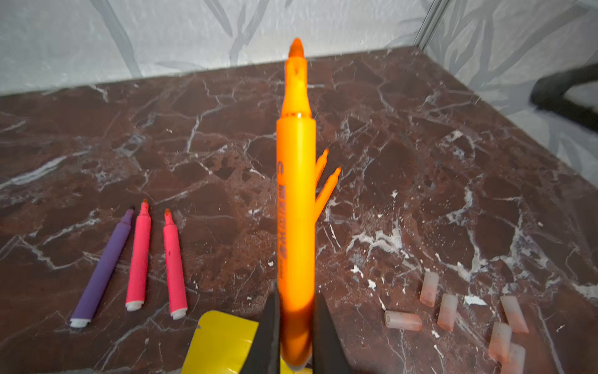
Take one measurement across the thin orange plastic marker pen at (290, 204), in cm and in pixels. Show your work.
Physical size ≈ 1.4 cm
Edges: (277, 204), (314, 204)
Size in pixels = 314 − 277 = 37 px
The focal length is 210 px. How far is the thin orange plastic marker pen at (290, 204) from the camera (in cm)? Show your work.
Depth = focal length × physical size / size in pixels = 210 × 1.4 / 37 = 7.9 cm
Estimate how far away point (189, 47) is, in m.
0.45
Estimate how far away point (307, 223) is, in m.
0.08
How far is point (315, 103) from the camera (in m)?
0.44
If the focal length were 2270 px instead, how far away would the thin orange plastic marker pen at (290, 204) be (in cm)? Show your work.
Depth = focal length × physical size / size in pixels = 2270 × 1.4 / 37 = 85.9 cm
